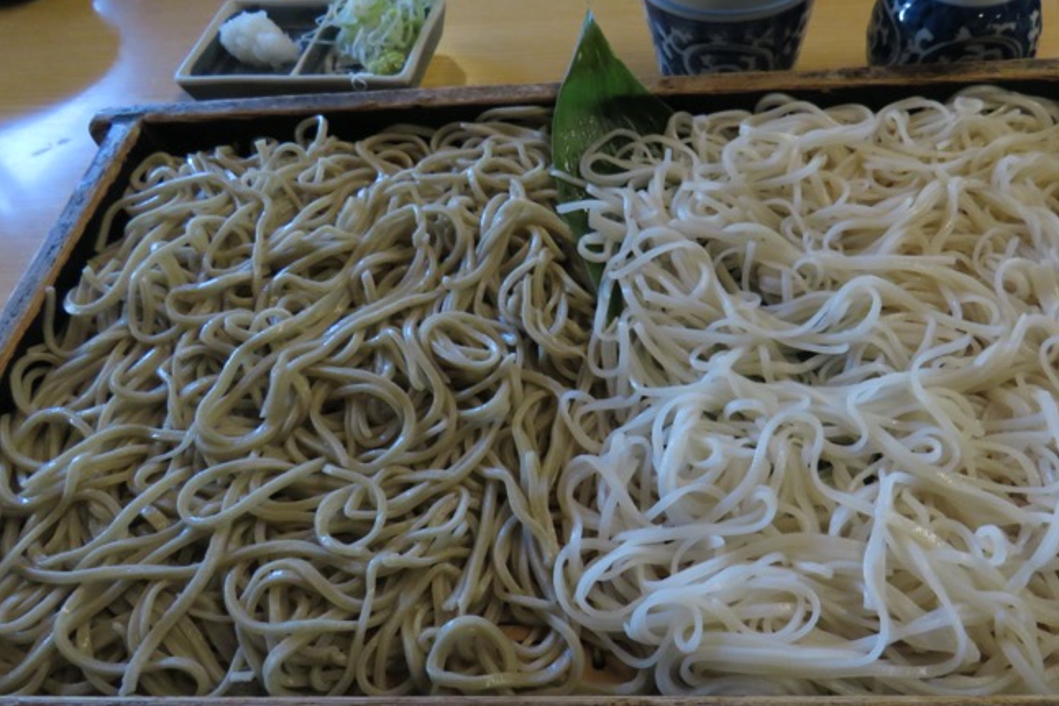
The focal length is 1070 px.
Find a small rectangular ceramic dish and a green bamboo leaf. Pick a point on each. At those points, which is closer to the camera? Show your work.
Small rectangular ceramic dish: at (309, 64), depth ≈ 51.9 cm
Green bamboo leaf: at (596, 117), depth ≈ 45.2 cm
Comparison: 45.2 < 51.9
Closer to the camera: green bamboo leaf
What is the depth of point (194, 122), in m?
0.463
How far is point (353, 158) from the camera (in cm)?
45.6
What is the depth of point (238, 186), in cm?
44.2
